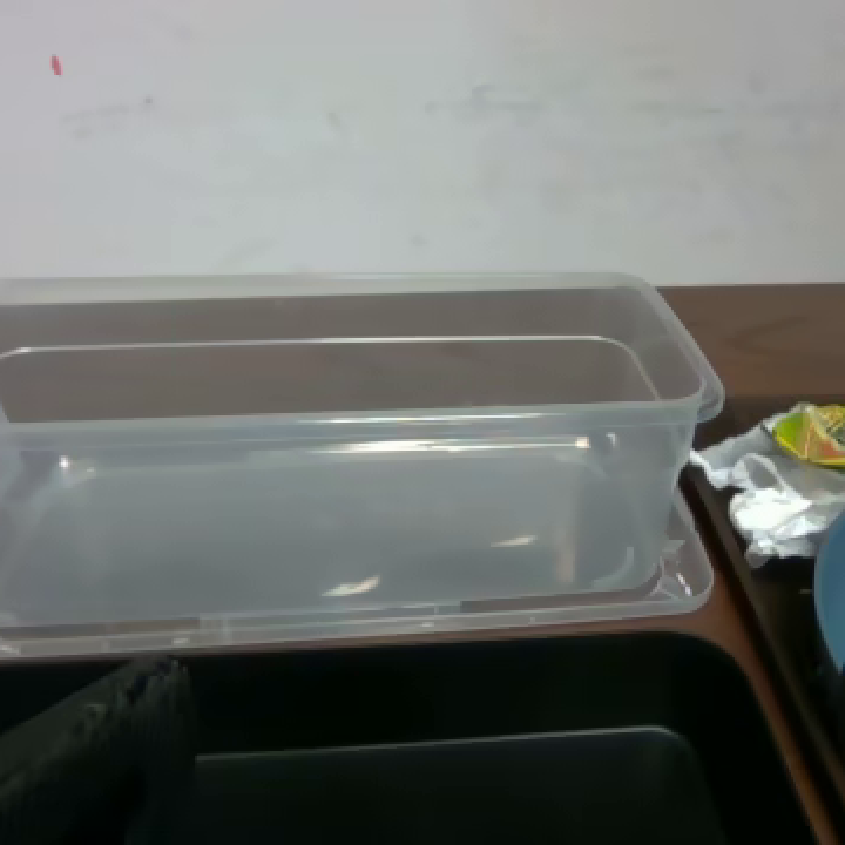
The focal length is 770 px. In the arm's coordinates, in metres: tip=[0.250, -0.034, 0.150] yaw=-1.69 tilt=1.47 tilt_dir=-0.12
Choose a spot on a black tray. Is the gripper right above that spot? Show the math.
Black tray: at (580, 740)
Spot straight below the gripper: below the image
Error right in the image ≈ 0.031 m
Error up in the image ≈ 0.108 m
Image right, in the arm's axes = (cos(yaw), sin(yaw)) = (cos(-1.69), sin(-1.69)) = (-0.119, -0.993)
Image up, in the arm's axes = (-sin(yaw), cos(yaw)) = (0.993, -0.119)
Move = error right · image right + error up · image up = 0.031 · (-0.119, -0.993) + 0.108 · (0.993, -0.119) = (0.104, -0.044) m
Target = tip + move = (0.250, -0.034) + (0.104, -0.044) = (0.354, -0.078) m
Length of the move = √(0.104² + (-0.044)²) = 0.113 m
Lined up (within 0.02 m)? 0.113 ≥ 0.02, so no
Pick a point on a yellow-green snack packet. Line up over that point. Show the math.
Yellow-green snack packet: at (829, 435)
Spot straight below the gripper: below the image
Error right in the image ≈ 0.149 m
Error up in the image ≈ 0.233 m
Image right, in the arm's axes = (cos(yaw), sin(yaw)) = (cos(-1.69), sin(-1.69)) = (-0.119, -0.993)
Image up, in the arm's axes = (-sin(yaw), cos(yaw)) = (0.993, -0.119)
Move = error right · image right + error up · image up = 0.149 · (-0.119, -0.993) + 0.233 · (0.993, -0.119) = (0.214, -0.176) m
Target = tip + move = (0.250, -0.034) + (0.214, -0.176) = (0.464, -0.210) m
Length of the move = √(0.214² + (-0.176)²) = 0.277 m
Lined up before the move (within 0.02 m)? 0.277 ≥ 0.02, so no
